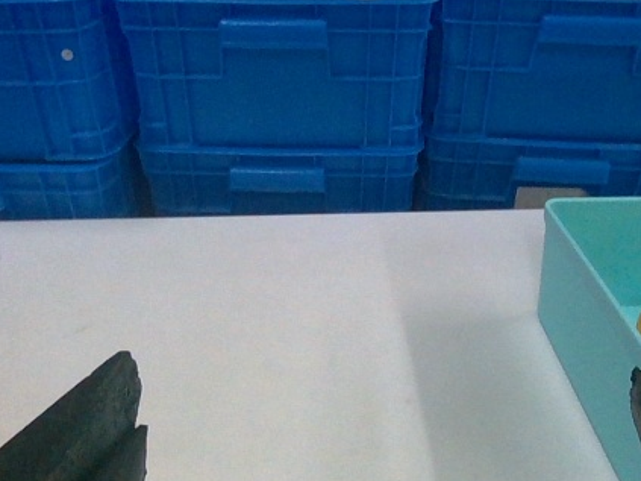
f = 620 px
Say the depth of the blue box at (585, 299).
A. 1307 mm
B. 707 mm
C. 382 mm
C. 382 mm
Tell me the distance between the point at (250, 396) and the blue box at (585, 299).
A. 123 mm
B. 427 mm
C. 230 mm
C. 230 mm
Relative to the camera, is the point at (385, 264) farther off than the point at (584, 235)?
A. No
B. Yes
B. Yes
How much farther from the camera is the point at (175, 166) than the point at (218, 348)?
A. 319 mm
B. 198 mm
C. 123 mm
B. 198 mm
checking depth order, the point at (288, 79) or the point at (250, 396) nearer the camera?
A. the point at (250, 396)
B. the point at (288, 79)
A. the point at (250, 396)
What depth would a depth sensor at the camera report for the point at (600, 191)?
A. 1501 mm
B. 699 mm
C. 3227 mm
D. 325 mm
B. 699 mm
